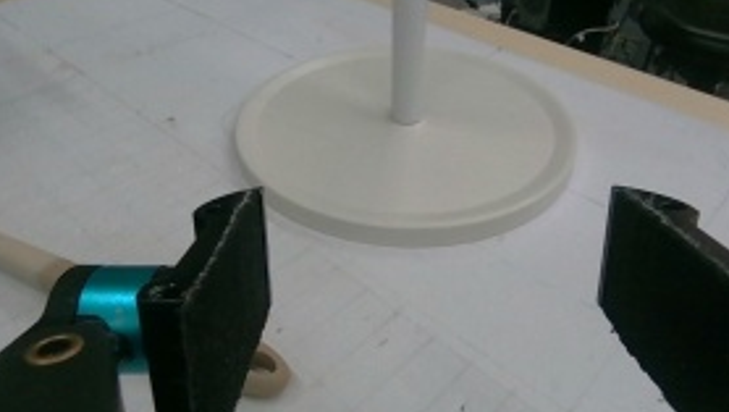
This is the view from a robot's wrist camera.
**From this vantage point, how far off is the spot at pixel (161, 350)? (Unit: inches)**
Roughly 2.7 inches from the viewpoint.

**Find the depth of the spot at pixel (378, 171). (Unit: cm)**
It's 30.9 centimetres away.

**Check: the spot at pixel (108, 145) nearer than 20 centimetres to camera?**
no

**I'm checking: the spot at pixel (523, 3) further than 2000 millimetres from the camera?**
no

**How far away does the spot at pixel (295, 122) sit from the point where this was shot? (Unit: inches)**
Close to 13.8 inches.

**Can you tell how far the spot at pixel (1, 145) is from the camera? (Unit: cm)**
The depth is 35.1 centimetres.

